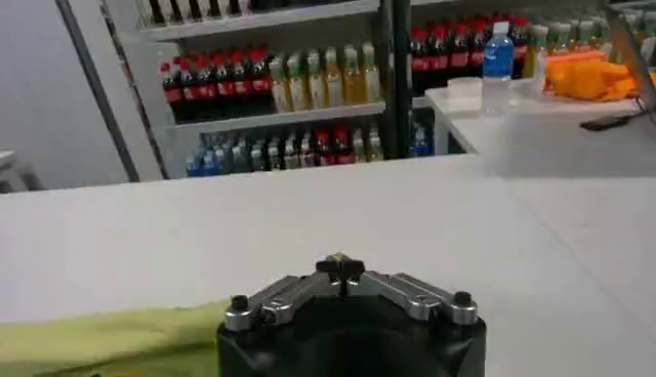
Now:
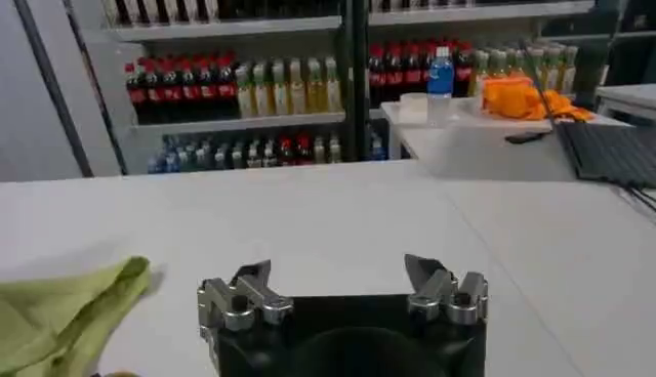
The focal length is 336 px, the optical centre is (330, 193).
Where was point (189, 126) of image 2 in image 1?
[224, 123]
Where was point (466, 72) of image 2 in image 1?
[522, 50]
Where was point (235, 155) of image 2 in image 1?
[271, 151]
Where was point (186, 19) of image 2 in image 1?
[218, 14]
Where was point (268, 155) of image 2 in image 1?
[304, 150]
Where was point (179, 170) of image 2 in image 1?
[216, 169]
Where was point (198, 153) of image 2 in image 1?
[234, 150]
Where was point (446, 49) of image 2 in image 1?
[505, 24]
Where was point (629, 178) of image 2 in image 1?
out of view
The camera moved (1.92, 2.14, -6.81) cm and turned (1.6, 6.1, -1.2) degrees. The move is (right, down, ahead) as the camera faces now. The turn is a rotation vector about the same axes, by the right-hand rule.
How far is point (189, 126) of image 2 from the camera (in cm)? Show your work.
Same point in image 1: (224, 123)
Lens distortion: small
With the camera's turn undone = (224, 123) rotated by (-1.6, -6.1, 1.2) degrees = (185, 127)
Disparity in x = 185 - 189 = -4 px, too small to triangulate
Depth by eye: about 132.7 cm
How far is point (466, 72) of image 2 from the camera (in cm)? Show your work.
Same point in image 1: (522, 50)
Lens distortion: small
With the camera's turn undone = (522, 50) rotated by (-1.6, -6.1, 1.2) degrees = (478, 71)
Disparity in x = 478 - 466 = 12 px
Pixels from centre = 478 - 330 = 148 px
Depth = (focal length * move right - pixels from centre * move ahead) / disparity = (336 * 1.92 - 148 * (-6.81)) / 12 = (645.12 - (-1007.88)) / 12 = 1653 / 12 = 137.8 cm
